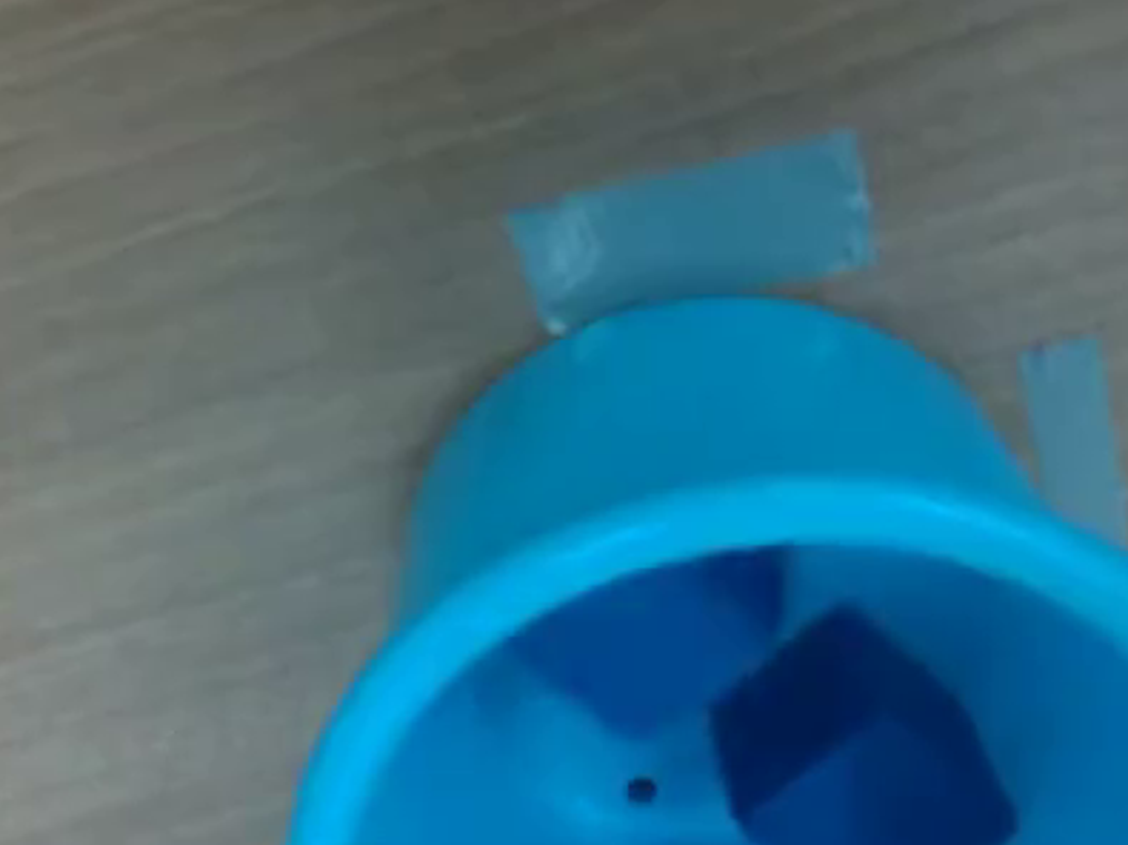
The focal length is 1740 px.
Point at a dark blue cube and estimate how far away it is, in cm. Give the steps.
Pixel: (858, 775)
Edges: (751, 838), (956, 702)
Apparent size = sqrt((956 - 751)^2 + (838 - 702)^2) = 246 px
Actual size ≈ 3.3 cm
Distance from the camera = focal length * actual size / apparent size = 1740 * 3.3 / 246 = 23.3 cm
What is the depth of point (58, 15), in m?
0.21
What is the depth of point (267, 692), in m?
0.25
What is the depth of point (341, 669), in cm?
25.1
